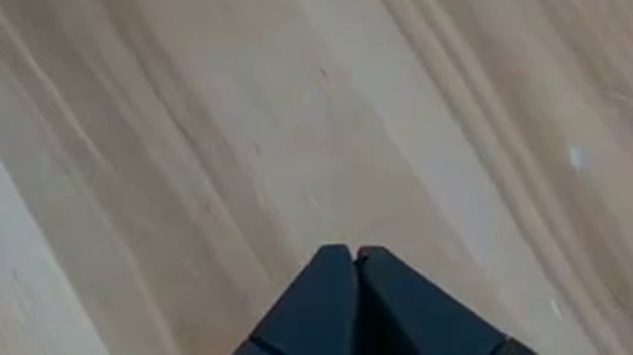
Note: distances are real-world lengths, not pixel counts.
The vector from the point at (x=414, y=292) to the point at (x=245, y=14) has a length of 118 millimetres.
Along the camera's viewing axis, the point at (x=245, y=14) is 188 millimetres out.
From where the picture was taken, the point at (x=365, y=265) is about 99 millimetres away.
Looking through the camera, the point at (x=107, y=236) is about 185 millimetres away.
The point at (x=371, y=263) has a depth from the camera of 100 millimetres.
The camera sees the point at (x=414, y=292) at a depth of 89 millimetres.
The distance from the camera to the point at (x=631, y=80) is 178 millimetres.
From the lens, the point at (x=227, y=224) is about 183 millimetres away.
